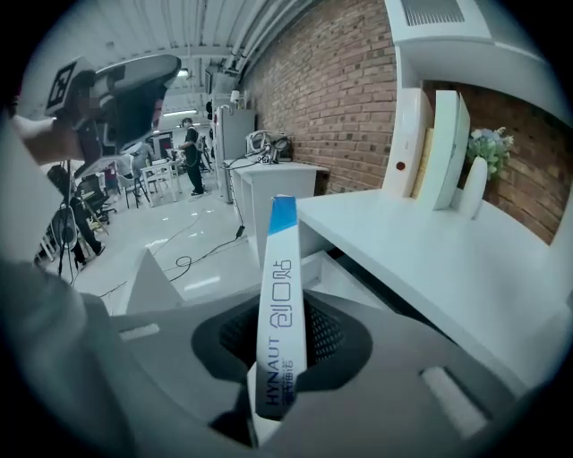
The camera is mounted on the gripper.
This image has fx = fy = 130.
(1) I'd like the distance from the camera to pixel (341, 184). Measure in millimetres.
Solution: 873 millimetres
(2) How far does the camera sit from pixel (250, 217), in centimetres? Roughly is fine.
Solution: 113 centimetres
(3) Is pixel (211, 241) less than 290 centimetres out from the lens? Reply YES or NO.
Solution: YES
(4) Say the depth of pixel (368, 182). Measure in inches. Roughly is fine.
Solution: 28 inches
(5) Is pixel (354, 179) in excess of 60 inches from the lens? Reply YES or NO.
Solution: NO
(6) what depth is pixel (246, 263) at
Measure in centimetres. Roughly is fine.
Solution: 108 centimetres
